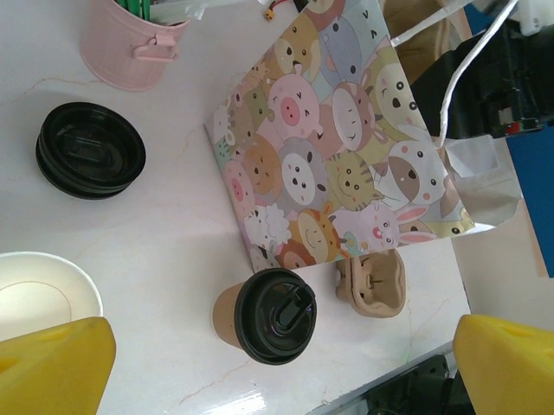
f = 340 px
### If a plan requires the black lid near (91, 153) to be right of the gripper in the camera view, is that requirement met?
No.

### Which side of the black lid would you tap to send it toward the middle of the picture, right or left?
Left.

